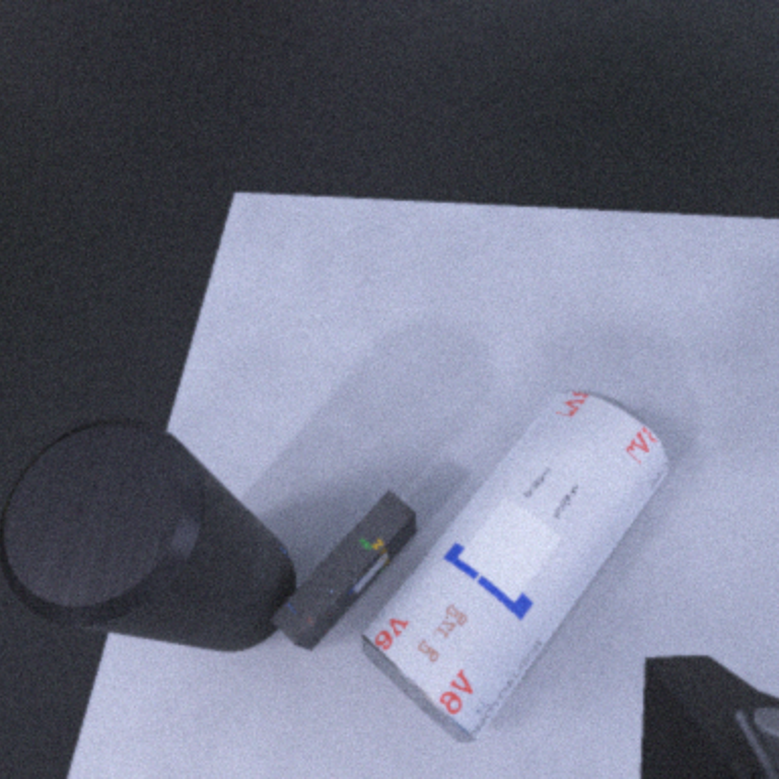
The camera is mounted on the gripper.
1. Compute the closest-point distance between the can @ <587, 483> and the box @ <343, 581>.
12 mm
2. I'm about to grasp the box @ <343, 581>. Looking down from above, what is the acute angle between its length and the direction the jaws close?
46°
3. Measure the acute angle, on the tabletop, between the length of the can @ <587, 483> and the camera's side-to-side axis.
50°
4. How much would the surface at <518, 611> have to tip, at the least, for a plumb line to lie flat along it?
63°
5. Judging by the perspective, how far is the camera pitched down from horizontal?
65°
